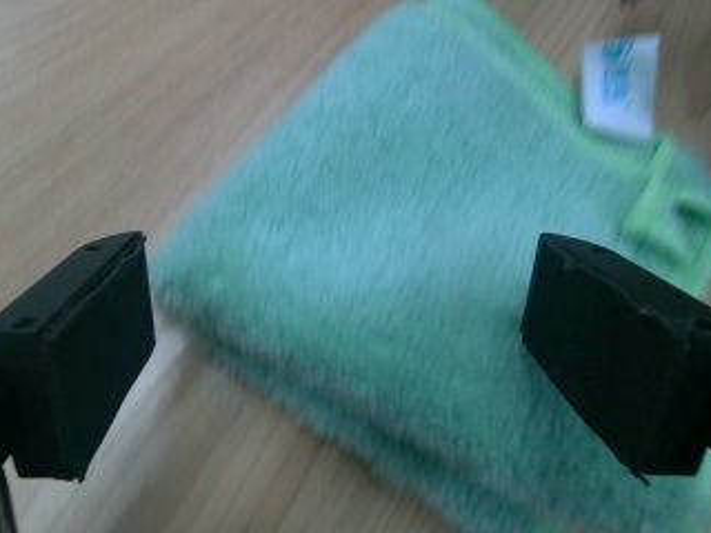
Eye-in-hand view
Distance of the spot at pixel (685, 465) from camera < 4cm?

no

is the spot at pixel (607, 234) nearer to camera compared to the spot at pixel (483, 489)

no

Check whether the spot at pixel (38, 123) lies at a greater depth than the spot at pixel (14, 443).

yes

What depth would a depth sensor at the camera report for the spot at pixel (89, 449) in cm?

Maybe 7.1cm.

